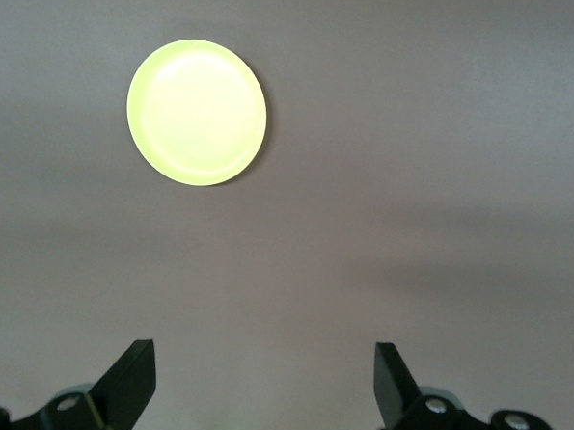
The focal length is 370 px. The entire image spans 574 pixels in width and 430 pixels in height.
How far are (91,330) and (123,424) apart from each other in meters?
0.56

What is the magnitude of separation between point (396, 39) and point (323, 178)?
20.0 centimetres

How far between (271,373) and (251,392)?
0.05m

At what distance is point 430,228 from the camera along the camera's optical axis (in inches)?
20.44

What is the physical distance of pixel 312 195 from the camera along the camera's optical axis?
52.1 cm

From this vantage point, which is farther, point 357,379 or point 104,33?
point 357,379

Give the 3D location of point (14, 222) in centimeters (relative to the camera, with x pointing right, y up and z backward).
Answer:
(-41.0, -1.1, -56.4)

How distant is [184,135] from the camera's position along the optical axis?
20.08 inches

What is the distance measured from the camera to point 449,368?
0.57m

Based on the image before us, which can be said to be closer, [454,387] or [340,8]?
[340,8]

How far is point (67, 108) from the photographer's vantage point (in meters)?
0.52

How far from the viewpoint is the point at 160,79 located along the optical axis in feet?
1.61

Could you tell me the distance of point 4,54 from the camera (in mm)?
507

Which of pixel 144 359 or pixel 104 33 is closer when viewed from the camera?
pixel 144 359

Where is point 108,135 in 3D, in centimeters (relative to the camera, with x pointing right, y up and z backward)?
(-24.9, 11.1, -52.3)

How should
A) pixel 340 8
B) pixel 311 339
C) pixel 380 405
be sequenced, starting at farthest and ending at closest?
pixel 311 339, pixel 340 8, pixel 380 405

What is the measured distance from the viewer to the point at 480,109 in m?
0.48

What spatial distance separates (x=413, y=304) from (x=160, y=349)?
402mm

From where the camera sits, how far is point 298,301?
22.08 inches

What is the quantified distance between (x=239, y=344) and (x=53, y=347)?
0.31 meters

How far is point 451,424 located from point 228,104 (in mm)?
463

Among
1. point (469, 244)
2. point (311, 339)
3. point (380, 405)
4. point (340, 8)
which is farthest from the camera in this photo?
point (311, 339)

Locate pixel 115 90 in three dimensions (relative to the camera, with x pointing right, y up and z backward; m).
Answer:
(-0.233, 0.170, -0.508)
